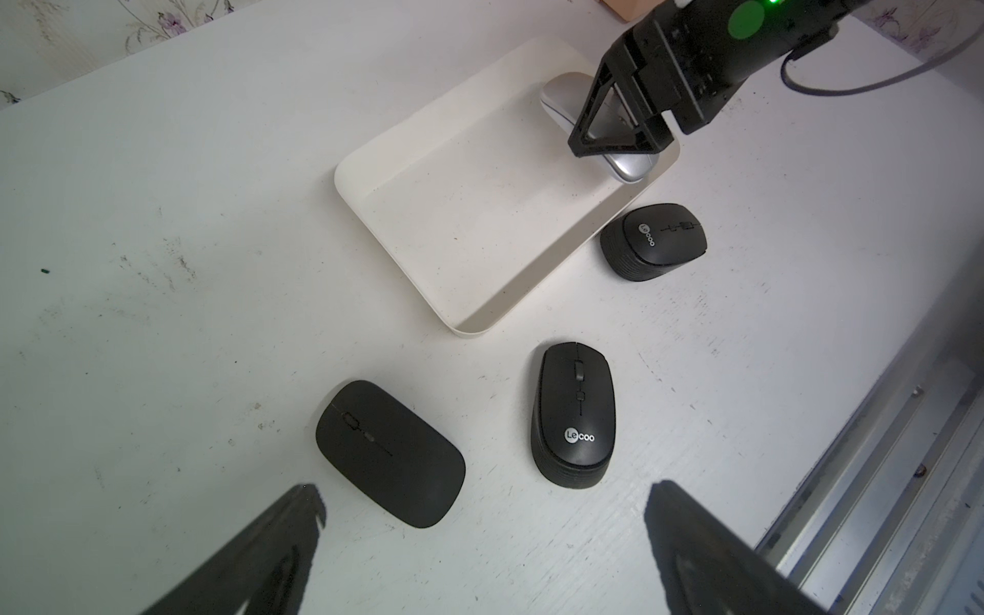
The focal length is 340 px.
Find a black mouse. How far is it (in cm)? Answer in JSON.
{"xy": [387, 451], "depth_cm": 23.9}
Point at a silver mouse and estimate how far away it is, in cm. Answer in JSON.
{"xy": [610, 116], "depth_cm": 24.6}
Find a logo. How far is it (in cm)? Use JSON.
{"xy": [572, 436], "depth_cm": 23.8}
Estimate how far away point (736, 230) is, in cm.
33.8
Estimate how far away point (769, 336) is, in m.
0.30
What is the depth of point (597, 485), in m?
0.26
